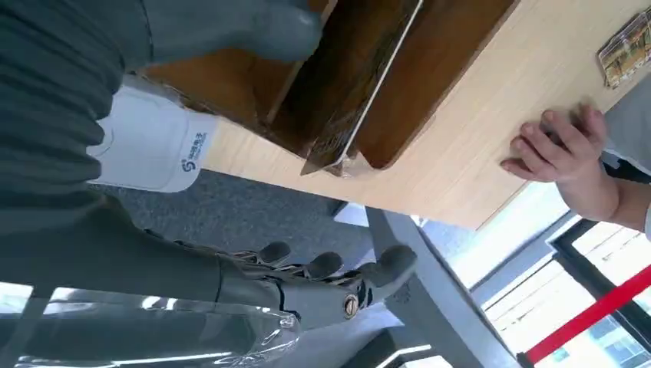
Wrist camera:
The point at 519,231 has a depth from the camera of 271 centimeters.
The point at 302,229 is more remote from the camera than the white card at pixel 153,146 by 142 centimeters.
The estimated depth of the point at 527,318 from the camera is 328 centimeters.
